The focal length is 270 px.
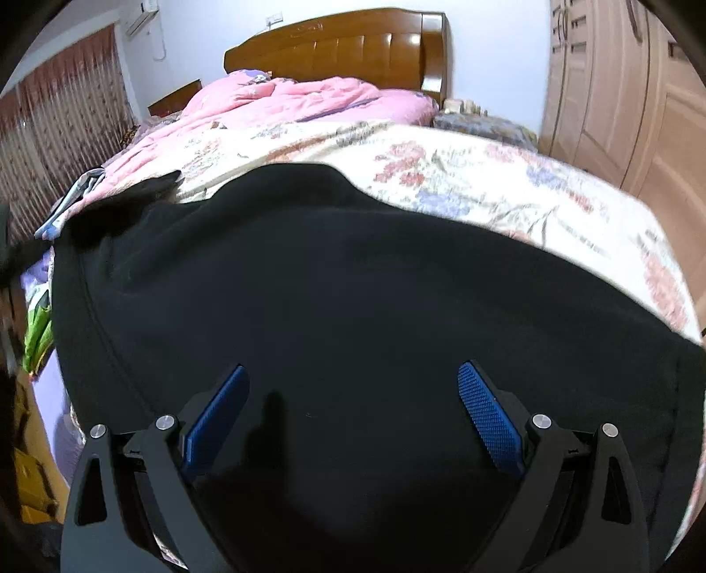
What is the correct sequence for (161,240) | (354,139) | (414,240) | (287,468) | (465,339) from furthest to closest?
(354,139)
(161,240)
(414,240)
(465,339)
(287,468)

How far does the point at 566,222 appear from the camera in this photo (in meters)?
0.199

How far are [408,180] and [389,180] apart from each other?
19 millimetres

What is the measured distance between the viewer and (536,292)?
0.442 ft

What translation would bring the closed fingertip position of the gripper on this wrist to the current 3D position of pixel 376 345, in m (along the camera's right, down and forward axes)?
(0.009, -0.011, 0.002)

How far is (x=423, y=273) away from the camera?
0.151m

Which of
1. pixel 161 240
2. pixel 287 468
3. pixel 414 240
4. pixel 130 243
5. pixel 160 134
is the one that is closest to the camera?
pixel 287 468

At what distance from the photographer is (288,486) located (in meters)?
0.092

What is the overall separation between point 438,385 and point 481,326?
0.039 metres

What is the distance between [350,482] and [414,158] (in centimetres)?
31.4

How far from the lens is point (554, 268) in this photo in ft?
0.461

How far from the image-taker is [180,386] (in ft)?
0.422

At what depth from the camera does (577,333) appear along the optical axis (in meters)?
0.115

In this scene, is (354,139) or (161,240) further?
(354,139)

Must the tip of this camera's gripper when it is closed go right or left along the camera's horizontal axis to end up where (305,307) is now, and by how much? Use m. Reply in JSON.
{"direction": "left", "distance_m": 0.029}

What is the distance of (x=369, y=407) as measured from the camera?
4.48 inches

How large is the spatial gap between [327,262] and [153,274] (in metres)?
0.161

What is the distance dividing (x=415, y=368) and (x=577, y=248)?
0.189 metres

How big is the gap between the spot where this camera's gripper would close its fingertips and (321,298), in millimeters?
45

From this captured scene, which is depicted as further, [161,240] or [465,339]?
[161,240]

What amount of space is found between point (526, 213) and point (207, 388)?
0.931 ft

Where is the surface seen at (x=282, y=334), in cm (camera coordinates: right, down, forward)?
(-3.9, 2.2, 14.2)

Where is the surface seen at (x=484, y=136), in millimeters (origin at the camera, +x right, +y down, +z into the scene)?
(610, -748, 1036)

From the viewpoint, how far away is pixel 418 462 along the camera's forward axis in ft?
0.311

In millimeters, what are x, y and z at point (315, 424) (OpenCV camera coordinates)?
(-18, 58, 111)

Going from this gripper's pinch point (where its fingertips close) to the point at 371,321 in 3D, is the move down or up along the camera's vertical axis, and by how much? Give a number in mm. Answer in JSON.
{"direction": "up", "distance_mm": 22}

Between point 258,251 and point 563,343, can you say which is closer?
point 563,343
